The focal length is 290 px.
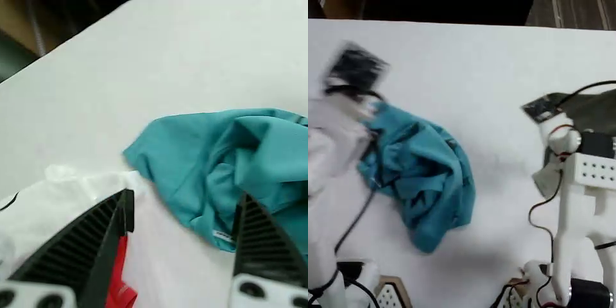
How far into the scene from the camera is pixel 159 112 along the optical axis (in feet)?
1.226

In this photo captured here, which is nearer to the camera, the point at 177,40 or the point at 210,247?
the point at 210,247

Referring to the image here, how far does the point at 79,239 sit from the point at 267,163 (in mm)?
197

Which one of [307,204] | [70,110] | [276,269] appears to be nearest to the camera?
[276,269]

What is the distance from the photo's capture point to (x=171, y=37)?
1.309 feet

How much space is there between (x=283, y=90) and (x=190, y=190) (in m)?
0.152

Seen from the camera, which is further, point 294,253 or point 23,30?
point 23,30

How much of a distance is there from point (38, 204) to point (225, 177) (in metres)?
0.232

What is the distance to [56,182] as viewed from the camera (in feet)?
1.275

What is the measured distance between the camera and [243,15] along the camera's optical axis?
1.215 ft

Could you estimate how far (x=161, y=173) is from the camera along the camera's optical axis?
13.58 inches

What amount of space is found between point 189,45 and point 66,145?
0.217 m

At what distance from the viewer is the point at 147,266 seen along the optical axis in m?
0.324

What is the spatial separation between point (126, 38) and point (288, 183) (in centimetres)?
29.9

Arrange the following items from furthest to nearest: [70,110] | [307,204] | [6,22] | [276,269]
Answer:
1. [6,22]
2. [70,110]
3. [307,204]
4. [276,269]

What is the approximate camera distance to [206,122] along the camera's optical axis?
0.342m

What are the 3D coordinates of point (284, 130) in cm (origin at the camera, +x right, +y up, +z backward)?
(11.3, 2.0, -25.6)

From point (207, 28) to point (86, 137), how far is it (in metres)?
0.217

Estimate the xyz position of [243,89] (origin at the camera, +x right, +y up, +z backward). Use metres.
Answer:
(0.106, 0.076, -0.344)

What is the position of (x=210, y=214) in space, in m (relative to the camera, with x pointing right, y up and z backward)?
(0.060, -0.064, -0.310)

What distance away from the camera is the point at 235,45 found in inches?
14.28

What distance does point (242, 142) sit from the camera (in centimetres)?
31.2

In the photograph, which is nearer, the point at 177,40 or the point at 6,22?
the point at 177,40
